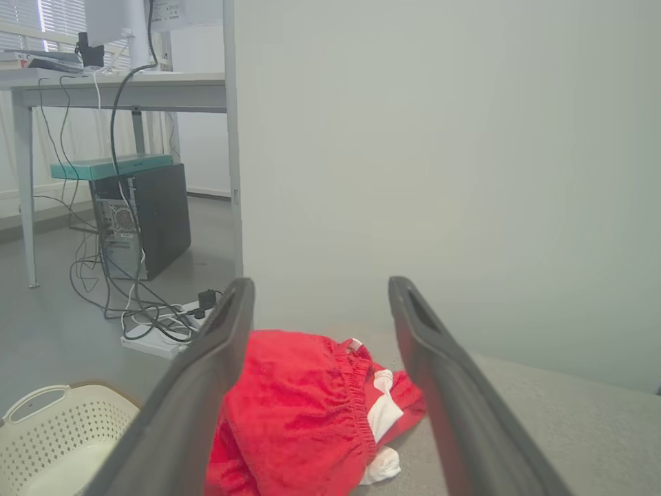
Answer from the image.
Range to point (47, 457) (millimeters)? Digits only.

572

Hey, which is nearer the camera, point (354, 226) or point (499, 92)?

point (499, 92)

How far away from the viewer does point (614, 367) sit (millimeters)? Digits only.

647

closer to camera: point (51, 447) or point (416, 321)?

point (416, 321)

What's the camera depth reading for point (301, 125) (millimeters)? Digits only.

722

distance from point (354, 226) to point (47, 457) (millimeters)? Digits only.

737

What's the as-the-crow-flies distance from point (51, 447) to point (499, 92) (millimeters)? Digits only.

1033

